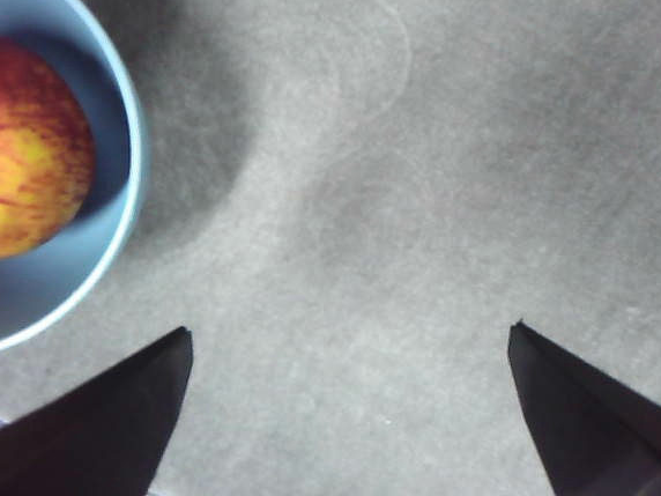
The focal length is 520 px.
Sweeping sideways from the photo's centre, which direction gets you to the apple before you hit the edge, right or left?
Left.
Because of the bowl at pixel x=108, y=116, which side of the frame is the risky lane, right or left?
Left.
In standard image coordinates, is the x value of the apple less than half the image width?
Yes.
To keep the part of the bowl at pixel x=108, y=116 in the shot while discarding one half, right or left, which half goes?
Right.
